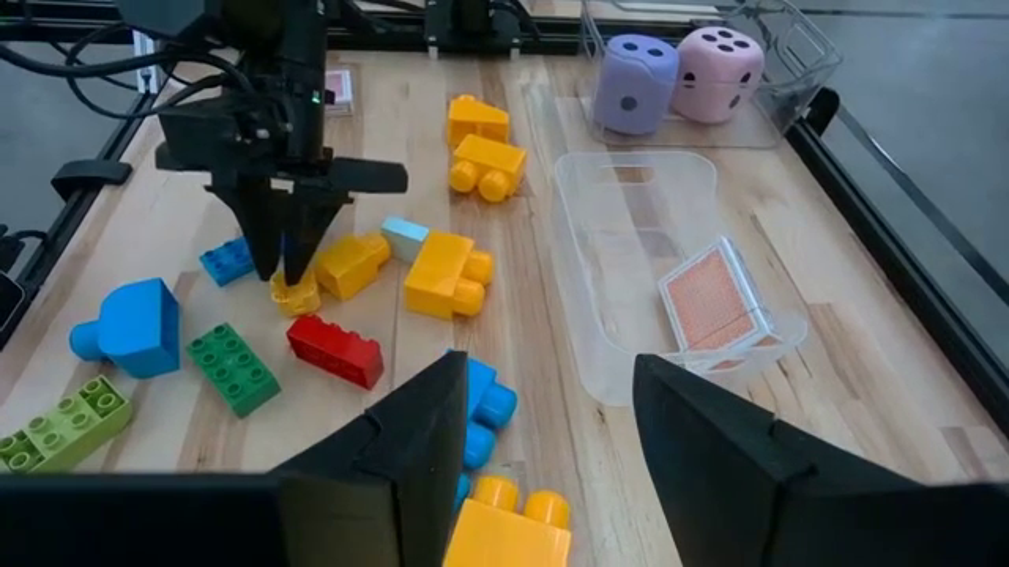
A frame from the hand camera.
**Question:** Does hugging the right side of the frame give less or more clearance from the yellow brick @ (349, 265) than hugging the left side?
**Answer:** more

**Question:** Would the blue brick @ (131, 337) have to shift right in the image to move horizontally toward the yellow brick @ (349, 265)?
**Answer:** yes

